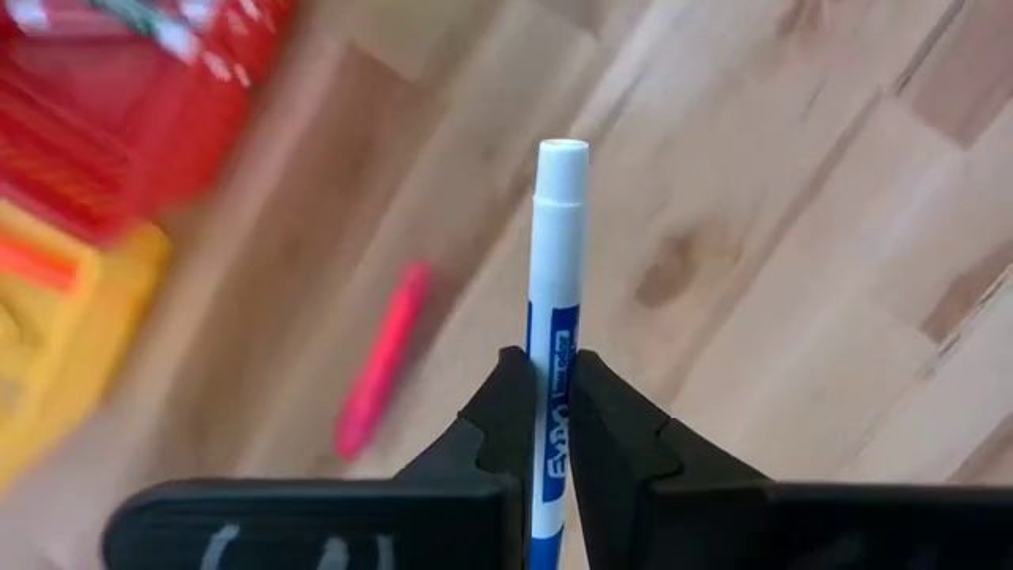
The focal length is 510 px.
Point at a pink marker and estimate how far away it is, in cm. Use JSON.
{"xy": [364, 410], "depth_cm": 21.3}
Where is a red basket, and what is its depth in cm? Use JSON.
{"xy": [121, 117], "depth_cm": 19.4}
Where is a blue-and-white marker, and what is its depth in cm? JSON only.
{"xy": [561, 181], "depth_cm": 8.3}
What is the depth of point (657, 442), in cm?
6.8
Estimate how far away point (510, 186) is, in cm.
20.0
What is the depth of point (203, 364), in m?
0.219
